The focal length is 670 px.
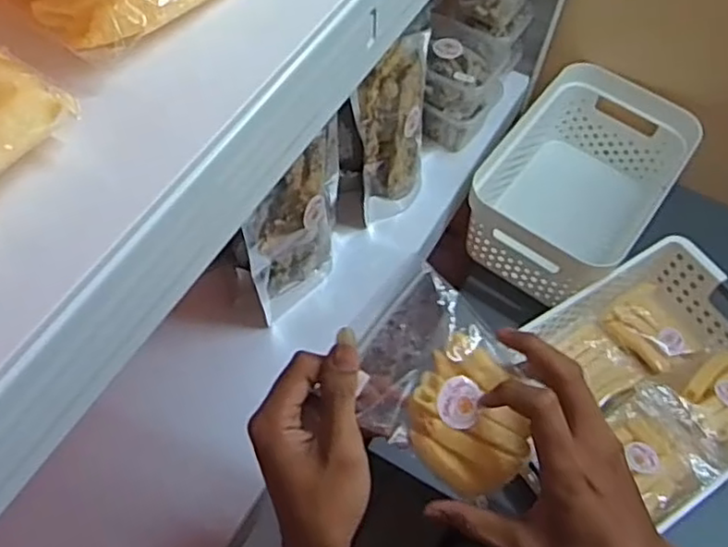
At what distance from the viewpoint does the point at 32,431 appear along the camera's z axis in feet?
0.682

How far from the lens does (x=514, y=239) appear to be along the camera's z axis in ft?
2.324

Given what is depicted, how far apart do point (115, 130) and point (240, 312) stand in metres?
0.412

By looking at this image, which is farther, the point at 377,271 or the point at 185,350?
the point at 377,271

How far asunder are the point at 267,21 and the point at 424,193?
0.477m

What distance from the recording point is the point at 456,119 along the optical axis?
69.2 centimetres

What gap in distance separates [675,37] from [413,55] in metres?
0.584

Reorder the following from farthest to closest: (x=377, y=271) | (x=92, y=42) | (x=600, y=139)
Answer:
(x=600, y=139) > (x=377, y=271) > (x=92, y=42)

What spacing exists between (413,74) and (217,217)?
38.7cm

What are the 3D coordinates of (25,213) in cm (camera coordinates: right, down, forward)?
(-10.6, -1.9, 20.9)

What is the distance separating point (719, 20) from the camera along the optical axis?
921mm

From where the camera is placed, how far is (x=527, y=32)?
750mm

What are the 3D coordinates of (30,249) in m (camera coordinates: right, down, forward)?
(-0.101, -0.007, 0.202)

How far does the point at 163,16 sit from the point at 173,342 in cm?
41.3

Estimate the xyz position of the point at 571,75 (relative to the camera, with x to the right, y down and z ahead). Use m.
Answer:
(0.252, -0.241, 0.814)

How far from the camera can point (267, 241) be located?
531 mm

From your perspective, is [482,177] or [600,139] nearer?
[482,177]

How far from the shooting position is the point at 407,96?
23.60 inches

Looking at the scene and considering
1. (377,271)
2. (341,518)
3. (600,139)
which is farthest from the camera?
(600,139)

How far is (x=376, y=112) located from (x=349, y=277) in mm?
171

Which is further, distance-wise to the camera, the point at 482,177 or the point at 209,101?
the point at 482,177

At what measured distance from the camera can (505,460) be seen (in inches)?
15.74

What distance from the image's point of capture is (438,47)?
2.244 feet
